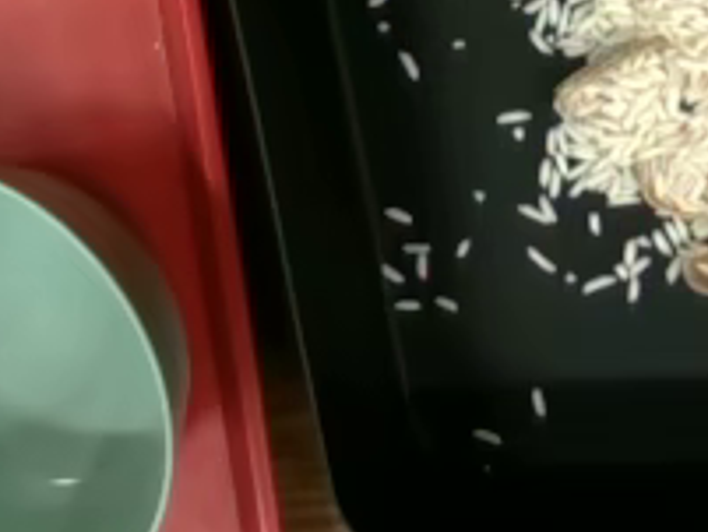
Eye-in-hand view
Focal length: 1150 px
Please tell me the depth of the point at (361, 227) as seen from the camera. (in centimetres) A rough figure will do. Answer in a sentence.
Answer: From the lens, the point at (361, 227) is about 27 centimetres away.
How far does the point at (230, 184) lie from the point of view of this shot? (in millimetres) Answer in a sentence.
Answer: The depth of the point at (230, 184) is 267 millimetres.
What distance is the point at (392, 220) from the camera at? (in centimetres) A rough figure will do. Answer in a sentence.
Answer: The depth of the point at (392, 220) is 27 centimetres.
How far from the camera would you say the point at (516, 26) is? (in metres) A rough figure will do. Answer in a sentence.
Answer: The camera is separated from the point at (516, 26) by 0.25 metres.
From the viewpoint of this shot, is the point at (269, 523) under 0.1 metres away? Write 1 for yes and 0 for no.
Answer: 0
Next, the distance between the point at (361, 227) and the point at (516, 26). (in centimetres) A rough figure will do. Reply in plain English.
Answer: Straight-line distance, the point at (361, 227) to the point at (516, 26): 6 centimetres.
